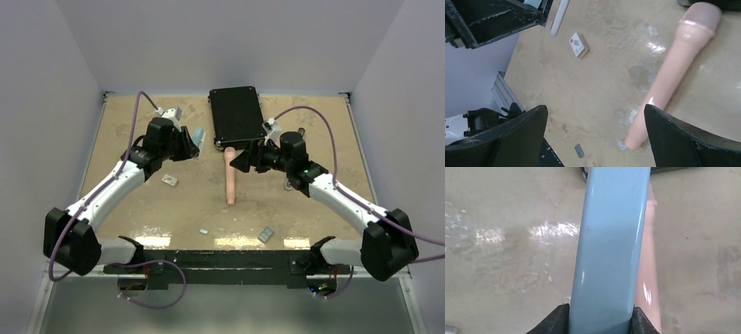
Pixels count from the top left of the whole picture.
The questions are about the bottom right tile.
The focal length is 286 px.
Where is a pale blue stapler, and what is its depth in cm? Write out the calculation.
Position in the image: (609, 232)
Edges: (577, 249), (639, 258)
Apparent size = √((639 − 577)² + (258 − 249)²) = 63 px
Actual size ≈ 2.7 cm
Distance = focal length × actual size / apparent size = 286 × 2.7 / 63 = 12.3 cm
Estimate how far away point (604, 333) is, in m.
0.122
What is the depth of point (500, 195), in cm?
28.6
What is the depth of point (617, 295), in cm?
12.1
